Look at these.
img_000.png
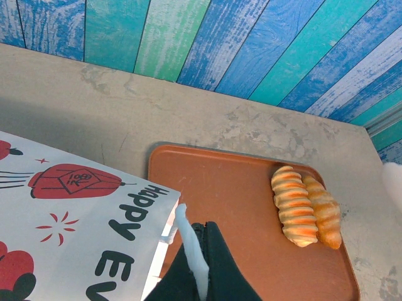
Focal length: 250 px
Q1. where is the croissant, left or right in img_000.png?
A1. Right.

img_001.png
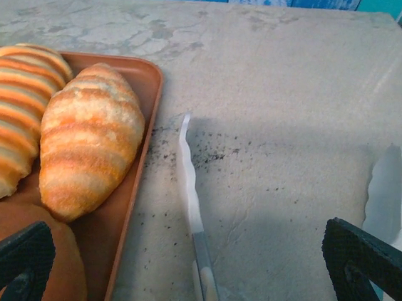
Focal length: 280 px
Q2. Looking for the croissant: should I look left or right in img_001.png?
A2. Left.

